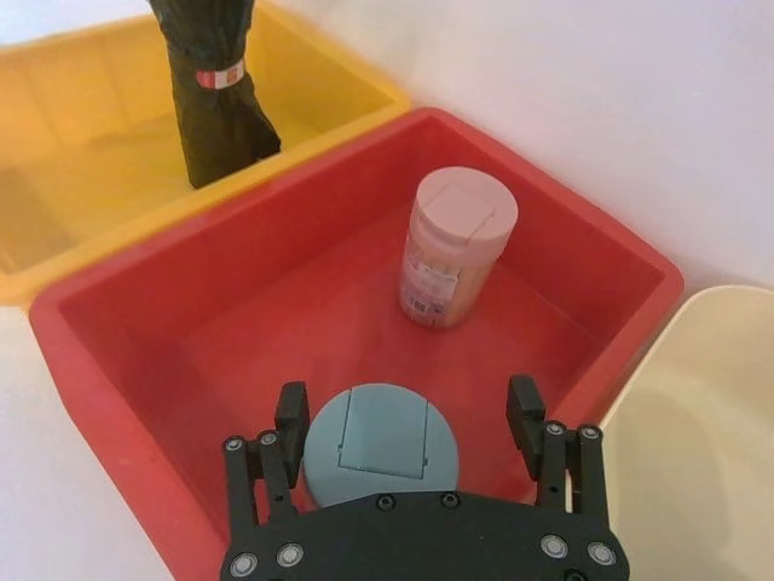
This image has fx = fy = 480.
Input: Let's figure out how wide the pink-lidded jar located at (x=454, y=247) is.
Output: 46 mm
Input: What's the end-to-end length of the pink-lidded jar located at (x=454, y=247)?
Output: 88 mm
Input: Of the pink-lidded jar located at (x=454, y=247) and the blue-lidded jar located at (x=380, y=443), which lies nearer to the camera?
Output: The blue-lidded jar
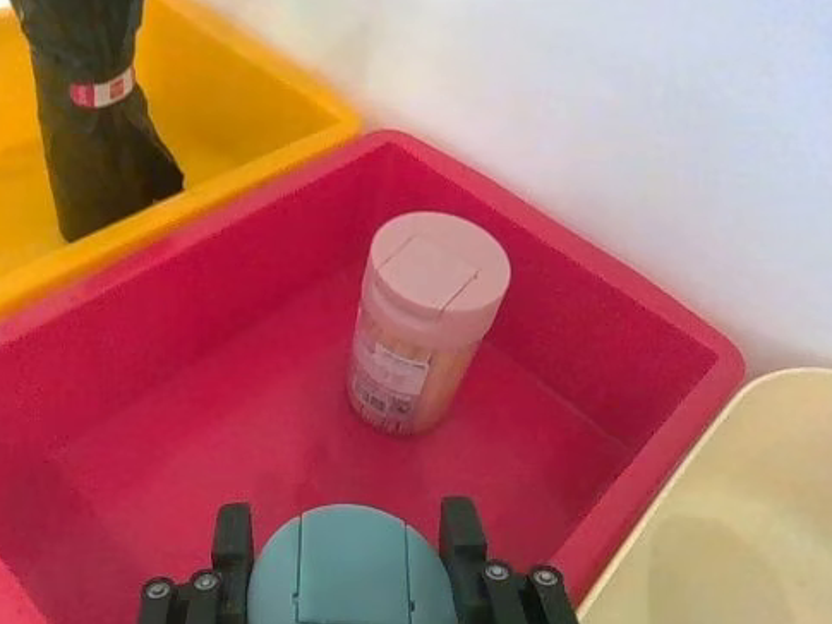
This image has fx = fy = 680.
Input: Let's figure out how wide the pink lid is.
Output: 46 mm
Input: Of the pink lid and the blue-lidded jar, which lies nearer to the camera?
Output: The blue-lidded jar
